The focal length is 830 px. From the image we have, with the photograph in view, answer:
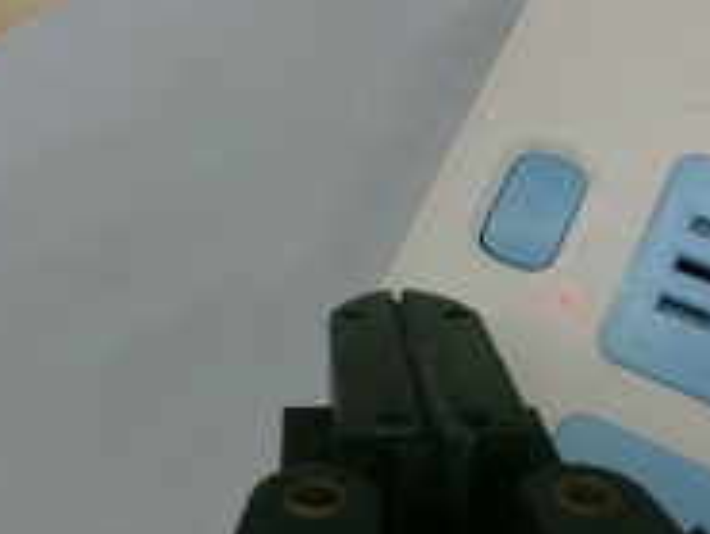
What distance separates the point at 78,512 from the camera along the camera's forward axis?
150 mm

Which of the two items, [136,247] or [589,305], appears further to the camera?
[136,247]

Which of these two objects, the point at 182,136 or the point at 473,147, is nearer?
the point at 473,147

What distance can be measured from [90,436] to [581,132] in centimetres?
10.3

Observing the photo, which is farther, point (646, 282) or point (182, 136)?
point (182, 136)

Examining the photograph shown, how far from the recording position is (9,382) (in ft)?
0.529

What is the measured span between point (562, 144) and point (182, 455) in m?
0.086

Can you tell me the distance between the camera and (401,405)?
8.1 centimetres

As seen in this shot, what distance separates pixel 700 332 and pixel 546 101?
42 millimetres

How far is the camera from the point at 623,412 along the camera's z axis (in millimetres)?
113

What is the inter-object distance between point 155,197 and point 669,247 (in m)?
0.101

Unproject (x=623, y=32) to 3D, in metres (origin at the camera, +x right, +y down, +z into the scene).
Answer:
(0.042, -0.037, 0.134)

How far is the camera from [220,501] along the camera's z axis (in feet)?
0.481

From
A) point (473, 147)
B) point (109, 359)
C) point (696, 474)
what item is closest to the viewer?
point (696, 474)

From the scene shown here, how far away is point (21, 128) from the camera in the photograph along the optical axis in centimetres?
18.3

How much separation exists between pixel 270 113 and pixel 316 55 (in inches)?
0.63

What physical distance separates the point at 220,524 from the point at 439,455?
3.15 inches

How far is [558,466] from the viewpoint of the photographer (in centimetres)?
7.4

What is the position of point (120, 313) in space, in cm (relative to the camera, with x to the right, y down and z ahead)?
(-4.6, 0.9, 16.3)

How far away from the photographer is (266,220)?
0.165 meters

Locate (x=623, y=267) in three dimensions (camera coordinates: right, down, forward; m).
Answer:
(0.038, 0.000, 0.120)

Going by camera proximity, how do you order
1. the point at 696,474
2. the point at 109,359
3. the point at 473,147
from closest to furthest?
1. the point at 696,474
2. the point at 473,147
3. the point at 109,359

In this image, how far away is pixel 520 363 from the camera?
11.8 cm
